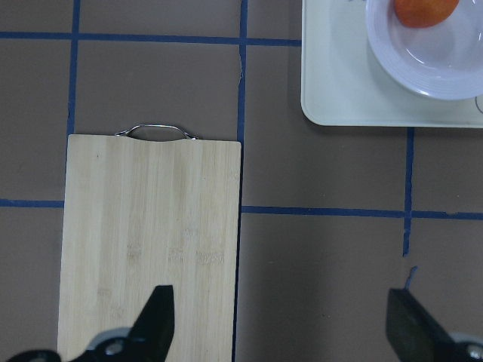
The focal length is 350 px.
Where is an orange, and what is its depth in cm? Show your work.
Location: (415, 13)
Opposite edges: (396, 13), (450, 13)
Apparent size = 450 − 396 = 54 px
True size ≈ 6.6 cm
Distance = focal length × true size ÷ apparent size = 350 × 6.6 ÷ 54 = 42.8 cm
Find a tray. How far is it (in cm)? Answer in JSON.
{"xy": [348, 90], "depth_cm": 49.4}
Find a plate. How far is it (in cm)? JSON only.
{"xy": [435, 60], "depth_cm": 49.4}
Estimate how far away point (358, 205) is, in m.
0.491
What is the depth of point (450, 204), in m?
0.490
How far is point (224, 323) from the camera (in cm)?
48.3
